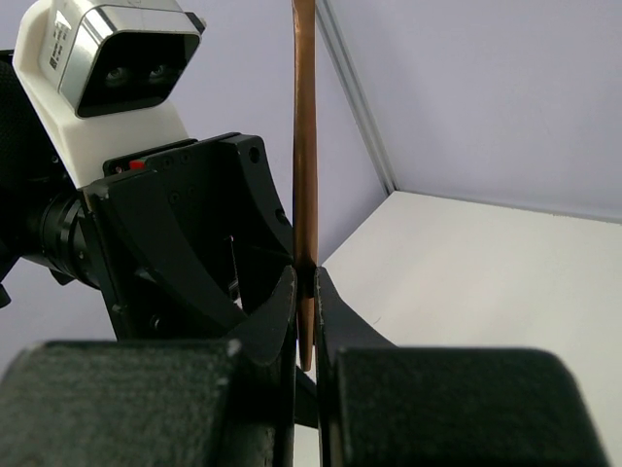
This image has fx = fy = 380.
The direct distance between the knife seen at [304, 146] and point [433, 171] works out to 786 mm.
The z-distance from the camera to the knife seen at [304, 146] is 122 mm.
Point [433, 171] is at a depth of 850 mm.
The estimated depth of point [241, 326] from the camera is 91 mm.
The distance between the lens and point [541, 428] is 29 mm.
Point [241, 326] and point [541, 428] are 72 mm apart.
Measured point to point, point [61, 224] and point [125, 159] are 55 mm apart.
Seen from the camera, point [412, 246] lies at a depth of 765 mm.
